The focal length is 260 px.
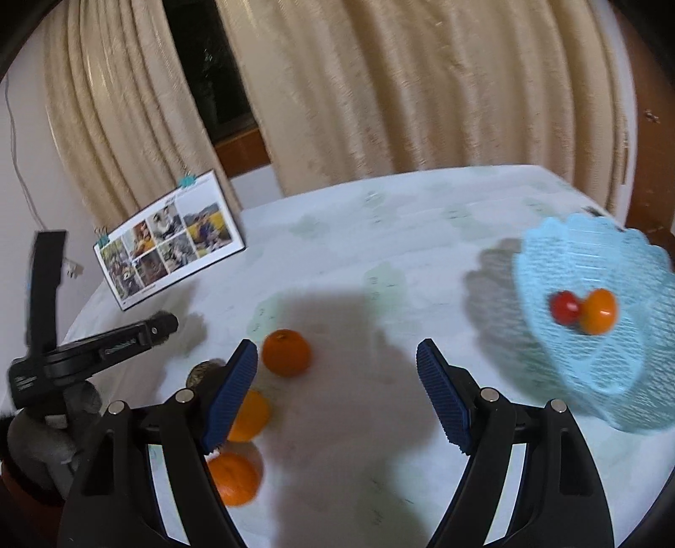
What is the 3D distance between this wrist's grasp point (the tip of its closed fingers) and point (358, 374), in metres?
0.070

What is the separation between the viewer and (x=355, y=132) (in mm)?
516

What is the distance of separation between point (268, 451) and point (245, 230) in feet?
1.274

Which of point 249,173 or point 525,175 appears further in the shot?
point 249,173

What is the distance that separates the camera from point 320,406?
17.3 centimetres

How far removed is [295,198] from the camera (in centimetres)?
45.0

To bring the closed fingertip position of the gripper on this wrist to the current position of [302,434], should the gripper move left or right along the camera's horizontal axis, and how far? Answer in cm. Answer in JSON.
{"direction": "left", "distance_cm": 2.4}

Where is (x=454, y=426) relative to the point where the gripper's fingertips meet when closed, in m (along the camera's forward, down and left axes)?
(-0.062, 0.012, -0.038)

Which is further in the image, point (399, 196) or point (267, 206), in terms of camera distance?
point (267, 206)

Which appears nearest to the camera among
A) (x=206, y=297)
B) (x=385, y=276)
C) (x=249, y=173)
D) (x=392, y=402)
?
(x=392, y=402)

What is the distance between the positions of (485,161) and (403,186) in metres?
0.352

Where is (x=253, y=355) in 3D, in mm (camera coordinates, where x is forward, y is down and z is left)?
(106, 34, 35)

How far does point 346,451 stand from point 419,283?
16.5cm

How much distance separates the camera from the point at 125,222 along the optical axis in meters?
0.341

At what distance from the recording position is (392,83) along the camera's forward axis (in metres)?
0.439

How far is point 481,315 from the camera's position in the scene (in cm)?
19.1

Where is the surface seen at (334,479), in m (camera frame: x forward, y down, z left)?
(0.127, 0.128, 0.000)

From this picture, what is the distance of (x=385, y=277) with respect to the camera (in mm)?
262

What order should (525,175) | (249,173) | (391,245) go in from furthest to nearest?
(249,173)
(525,175)
(391,245)

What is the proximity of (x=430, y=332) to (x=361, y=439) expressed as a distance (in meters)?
0.100

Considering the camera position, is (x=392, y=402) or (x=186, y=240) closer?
(x=392, y=402)

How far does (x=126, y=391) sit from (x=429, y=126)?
2.738 ft

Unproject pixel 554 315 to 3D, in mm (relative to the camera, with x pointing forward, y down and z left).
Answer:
(151, 31, -176)

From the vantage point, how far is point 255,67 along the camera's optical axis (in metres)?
0.443

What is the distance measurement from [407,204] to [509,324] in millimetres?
245

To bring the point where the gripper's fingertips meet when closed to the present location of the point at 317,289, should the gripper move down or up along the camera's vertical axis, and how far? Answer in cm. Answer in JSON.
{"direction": "up", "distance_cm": 2.3}

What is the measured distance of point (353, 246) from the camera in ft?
1.055
